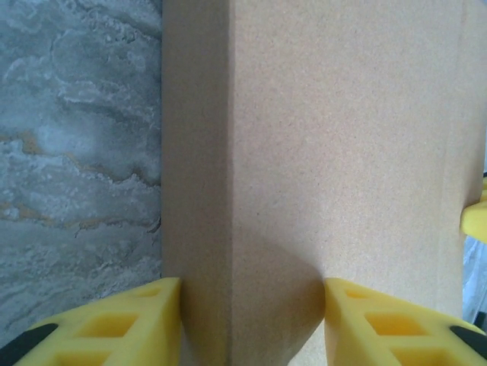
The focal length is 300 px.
Question: how far do I still have to push forward to be even with the cardboard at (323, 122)
(in centimetres)
Answer: About 2.3 centimeters along the axis.

Question: Should you shift left or right to be lined up with the cardboard?
Answer: Easy: right.

Question: Up or down in my own frame, to aim at the cardboard?
Answer: Move up in the image.

